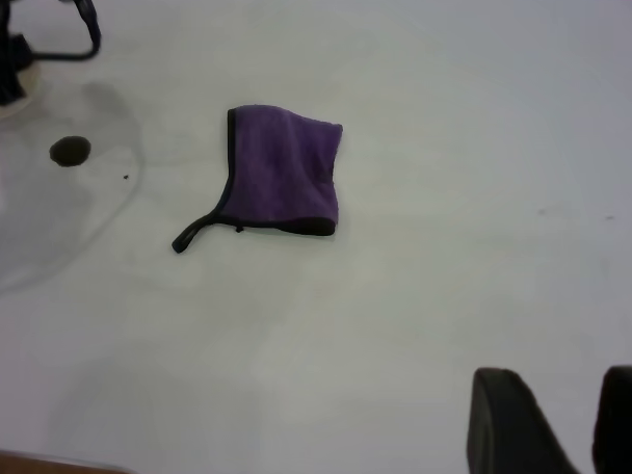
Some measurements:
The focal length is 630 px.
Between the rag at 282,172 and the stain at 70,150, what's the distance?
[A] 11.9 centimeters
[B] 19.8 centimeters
B
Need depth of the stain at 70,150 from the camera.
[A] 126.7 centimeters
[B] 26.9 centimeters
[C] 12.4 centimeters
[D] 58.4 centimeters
D
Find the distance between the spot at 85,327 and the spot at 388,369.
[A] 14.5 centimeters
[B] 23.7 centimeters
B
